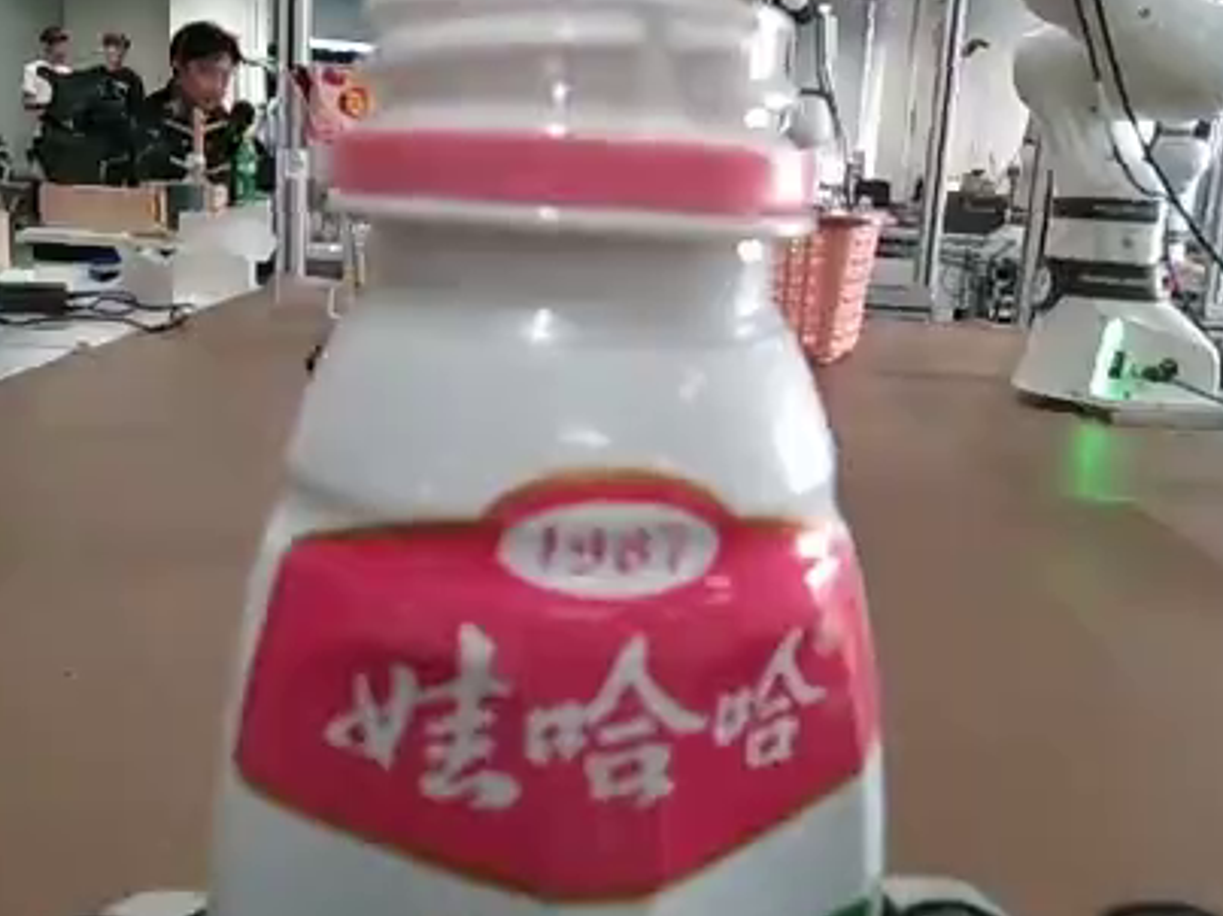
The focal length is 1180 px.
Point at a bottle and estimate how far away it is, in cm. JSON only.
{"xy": [550, 859], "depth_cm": 7.6}
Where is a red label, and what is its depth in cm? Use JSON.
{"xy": [565, 696], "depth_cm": 7.7}
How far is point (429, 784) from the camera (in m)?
0.077
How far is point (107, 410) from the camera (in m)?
0.869
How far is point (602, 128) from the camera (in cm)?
8.3
